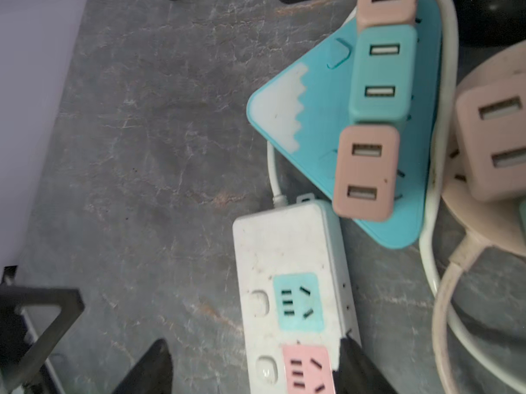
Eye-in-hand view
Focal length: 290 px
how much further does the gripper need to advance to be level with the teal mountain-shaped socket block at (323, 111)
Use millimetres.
About 125 mm.
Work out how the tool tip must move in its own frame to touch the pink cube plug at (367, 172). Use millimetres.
Right by 53 mm, up by 38 mm, forward by 60 mm.
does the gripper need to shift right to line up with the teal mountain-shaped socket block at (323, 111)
Yes.
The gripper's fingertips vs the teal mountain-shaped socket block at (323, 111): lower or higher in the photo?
Lower.
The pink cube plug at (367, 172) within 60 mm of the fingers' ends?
No.
